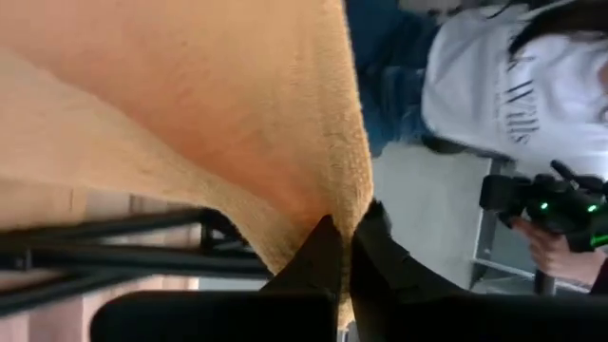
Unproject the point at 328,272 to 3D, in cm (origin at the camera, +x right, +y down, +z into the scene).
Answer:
(0.4, 2.1, 6.4)

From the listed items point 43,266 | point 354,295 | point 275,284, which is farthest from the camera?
point 43,266

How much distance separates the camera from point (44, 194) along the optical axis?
0.299m

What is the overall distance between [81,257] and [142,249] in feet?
0.168

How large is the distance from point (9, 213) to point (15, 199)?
1.4 cm

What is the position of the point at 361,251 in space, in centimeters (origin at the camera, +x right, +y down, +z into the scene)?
(1.4, 1.9, 7.7)

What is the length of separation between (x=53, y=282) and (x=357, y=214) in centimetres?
34.0

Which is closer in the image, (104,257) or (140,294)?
(140,294)

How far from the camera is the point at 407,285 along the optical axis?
0.058 m

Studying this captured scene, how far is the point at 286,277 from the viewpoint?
0.062m

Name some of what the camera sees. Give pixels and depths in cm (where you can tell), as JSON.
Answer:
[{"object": "towel", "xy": [344, 220], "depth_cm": 9.2}, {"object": "person", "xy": [513, 86]}]

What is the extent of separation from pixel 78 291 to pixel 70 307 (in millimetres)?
34

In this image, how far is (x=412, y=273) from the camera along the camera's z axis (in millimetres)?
63

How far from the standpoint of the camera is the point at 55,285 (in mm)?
295

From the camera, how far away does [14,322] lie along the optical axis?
0.943ft

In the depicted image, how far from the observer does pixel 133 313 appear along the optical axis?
0.035 m

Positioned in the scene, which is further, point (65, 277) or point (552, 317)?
point (65, 277)

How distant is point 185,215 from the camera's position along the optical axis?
1.337ft
